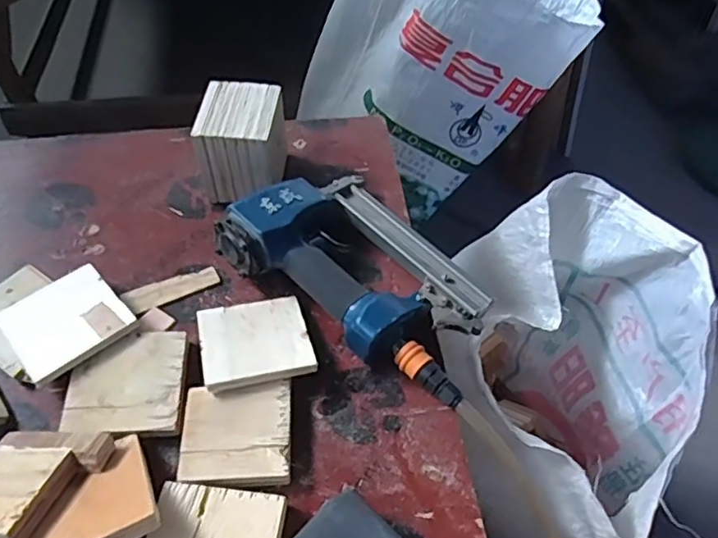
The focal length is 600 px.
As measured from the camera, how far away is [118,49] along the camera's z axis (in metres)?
1.98

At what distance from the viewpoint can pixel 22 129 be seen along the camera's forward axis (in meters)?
1.47

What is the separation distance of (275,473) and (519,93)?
77.6cm

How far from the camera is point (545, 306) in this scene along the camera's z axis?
729mm

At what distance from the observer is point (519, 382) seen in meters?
0.93

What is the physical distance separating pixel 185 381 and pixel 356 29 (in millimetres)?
799

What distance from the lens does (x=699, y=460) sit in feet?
3.51

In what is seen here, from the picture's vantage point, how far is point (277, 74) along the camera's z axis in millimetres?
1508

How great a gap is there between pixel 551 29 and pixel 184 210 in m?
0.61

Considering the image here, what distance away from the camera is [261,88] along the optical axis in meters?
0.62

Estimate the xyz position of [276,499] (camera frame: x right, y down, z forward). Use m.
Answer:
(-0.059, 0.167, 0.433)

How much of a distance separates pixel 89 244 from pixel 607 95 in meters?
1.62

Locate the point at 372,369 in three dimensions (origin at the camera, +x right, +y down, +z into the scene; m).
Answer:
(0.012, 0.088, 0.521)

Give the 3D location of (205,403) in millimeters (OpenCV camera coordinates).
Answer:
(-123, 108, 482)

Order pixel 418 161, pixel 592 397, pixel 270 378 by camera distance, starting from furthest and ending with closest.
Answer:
pixel 418 161 > pixel 592 397 > pixel 270 378

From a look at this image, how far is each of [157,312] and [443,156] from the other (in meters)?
0.70

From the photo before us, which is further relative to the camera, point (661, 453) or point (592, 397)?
point (592, 397)

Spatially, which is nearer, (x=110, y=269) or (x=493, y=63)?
(x=110, y=269)

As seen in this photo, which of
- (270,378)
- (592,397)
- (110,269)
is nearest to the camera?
(270,378)

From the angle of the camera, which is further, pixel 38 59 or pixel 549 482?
pixel 38 59

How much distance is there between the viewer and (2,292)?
548 mm

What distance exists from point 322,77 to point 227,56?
1.268 ft

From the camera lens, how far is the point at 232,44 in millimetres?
1455
